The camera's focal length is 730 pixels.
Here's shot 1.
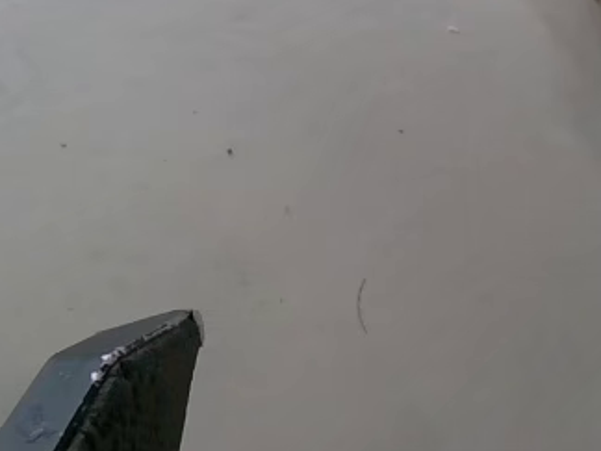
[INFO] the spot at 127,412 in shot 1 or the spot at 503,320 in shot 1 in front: the spot at 127,412 in shot 1
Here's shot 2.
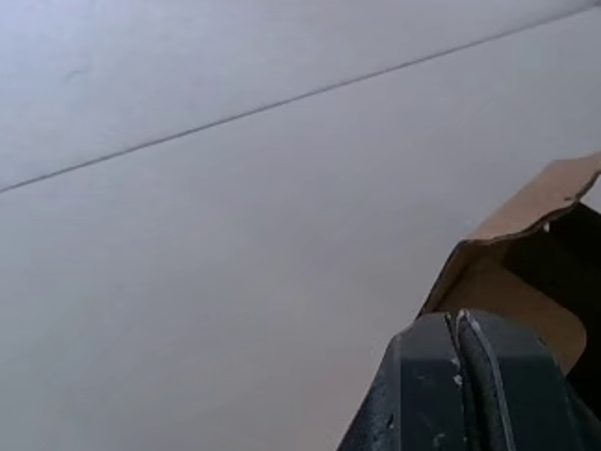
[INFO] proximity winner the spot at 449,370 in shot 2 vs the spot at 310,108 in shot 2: the spot at 449,370 in shot 2
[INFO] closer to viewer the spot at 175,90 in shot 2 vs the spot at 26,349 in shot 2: the spot at 26,349 in shot 2
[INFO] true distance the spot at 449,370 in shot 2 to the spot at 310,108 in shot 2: 296 mm
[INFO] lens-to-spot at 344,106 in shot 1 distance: 161 mm
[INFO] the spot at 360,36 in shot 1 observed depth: 172 mm
